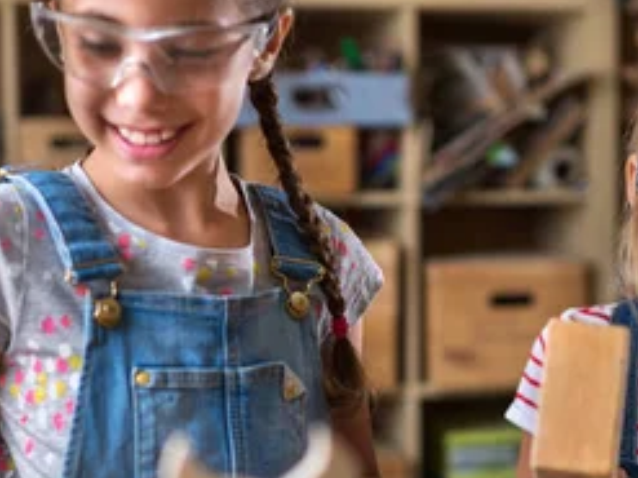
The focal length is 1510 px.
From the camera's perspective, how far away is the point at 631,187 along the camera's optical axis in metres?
1.65

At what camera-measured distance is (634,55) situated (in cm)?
429

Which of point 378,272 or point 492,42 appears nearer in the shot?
point 378,272

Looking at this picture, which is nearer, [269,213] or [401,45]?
[269,213]

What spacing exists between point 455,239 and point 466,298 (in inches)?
25.6

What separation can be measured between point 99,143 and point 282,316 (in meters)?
0.24

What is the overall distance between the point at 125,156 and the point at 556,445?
500 mm

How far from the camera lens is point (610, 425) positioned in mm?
1097

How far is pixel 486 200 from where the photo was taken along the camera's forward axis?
4.09 meters

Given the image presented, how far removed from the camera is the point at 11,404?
139 centimetres

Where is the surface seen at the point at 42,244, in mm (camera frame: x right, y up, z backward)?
(-253, -5, -1407)

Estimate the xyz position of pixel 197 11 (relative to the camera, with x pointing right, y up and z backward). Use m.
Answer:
(-0.11, 0.20, -1.36)

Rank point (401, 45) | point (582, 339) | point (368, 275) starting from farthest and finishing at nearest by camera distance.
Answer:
point (401, 45)
point (368, 275)
point (582, 339)

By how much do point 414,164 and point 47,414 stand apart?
2657 millimetres

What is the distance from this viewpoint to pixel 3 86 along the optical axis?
13.1 ft

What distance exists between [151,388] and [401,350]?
2.64 meters

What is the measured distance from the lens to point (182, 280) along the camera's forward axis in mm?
1443

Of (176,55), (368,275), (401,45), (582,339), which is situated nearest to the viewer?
(582,339)

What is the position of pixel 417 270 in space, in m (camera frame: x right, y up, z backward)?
(0.26, -0.08, -4.02)

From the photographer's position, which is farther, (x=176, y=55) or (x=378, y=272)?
(x=378, y=272)

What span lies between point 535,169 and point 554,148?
0.26 feet

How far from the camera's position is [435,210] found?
438cm

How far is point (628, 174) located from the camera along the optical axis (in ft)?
5.44
